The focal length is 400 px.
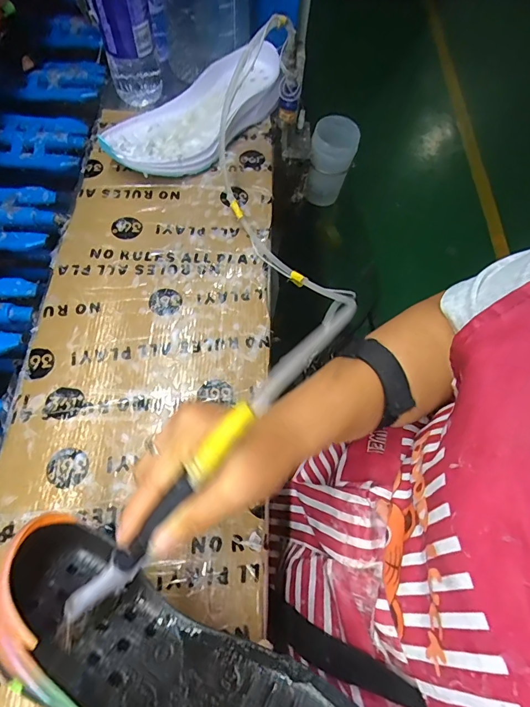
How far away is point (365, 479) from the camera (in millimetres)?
353

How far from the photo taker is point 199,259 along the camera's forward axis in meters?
0.452

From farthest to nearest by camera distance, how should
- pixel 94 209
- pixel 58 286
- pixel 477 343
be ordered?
pixel 94 209, pixel 58 286, pixel 477 343

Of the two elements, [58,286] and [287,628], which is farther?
[58,286]

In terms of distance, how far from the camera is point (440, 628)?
0.219 meters

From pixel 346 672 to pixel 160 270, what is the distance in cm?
40.6

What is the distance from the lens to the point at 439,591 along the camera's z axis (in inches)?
8.77

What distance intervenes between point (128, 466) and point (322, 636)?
21.7 centimetres

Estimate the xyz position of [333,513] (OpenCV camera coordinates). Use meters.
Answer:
(0.061, 0.142, 0.358)

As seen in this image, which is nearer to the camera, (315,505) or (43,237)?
(315,505)

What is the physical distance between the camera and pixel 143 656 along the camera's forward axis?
0.243 m

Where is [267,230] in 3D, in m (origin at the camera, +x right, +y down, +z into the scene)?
(0.003, -0.145, 0.478)

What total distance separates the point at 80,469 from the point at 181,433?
0.577 ft

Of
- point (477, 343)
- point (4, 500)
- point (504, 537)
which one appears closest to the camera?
point (504, 537)

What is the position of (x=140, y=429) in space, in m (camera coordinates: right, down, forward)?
(-0.113, 0.069, 0.367)

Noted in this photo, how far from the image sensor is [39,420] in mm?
364

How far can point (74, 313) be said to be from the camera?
1.359ft

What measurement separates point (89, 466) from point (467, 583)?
0.295 meters

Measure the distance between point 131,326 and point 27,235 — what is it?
0.218 meters

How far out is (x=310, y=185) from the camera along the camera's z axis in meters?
0.709

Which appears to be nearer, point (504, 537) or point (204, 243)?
point (504, 537)

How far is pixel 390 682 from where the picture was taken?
0.295m
